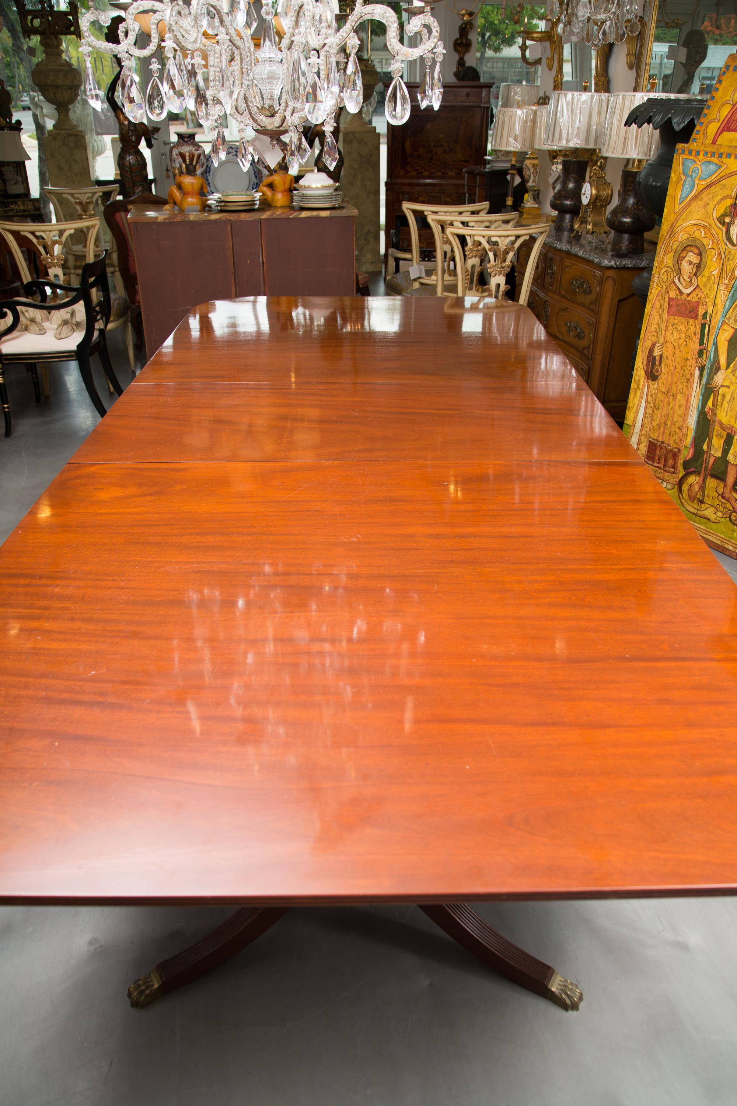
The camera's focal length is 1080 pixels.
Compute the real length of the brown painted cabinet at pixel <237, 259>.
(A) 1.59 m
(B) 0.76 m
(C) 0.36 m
B
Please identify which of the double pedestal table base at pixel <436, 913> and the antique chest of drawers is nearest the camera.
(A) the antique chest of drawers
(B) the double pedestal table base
B
